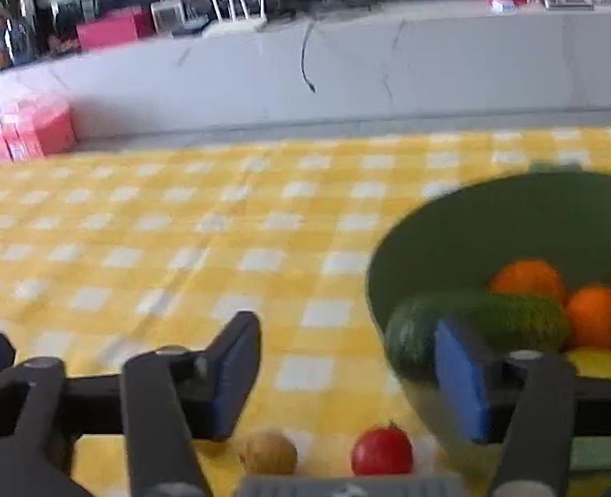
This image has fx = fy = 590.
Between point 55,89 and point 419,428, the one that comes first in depth is point 419,428.
Point 316,1 appears at a camera distance of 1.9 m.
From the look of it, point 48,85 is 2.0 m from the camera.
Point 382,133 has a depth from the camera of 1.7 m.
In the real scene, point 55,89 and point 382,133 are separated by 1.2 m, point to point.
Going straight from point 419,428 to point 526,421 covers 0.2 m.
Point 157,458 and point 48,85 sit about 2.3 m from each other.
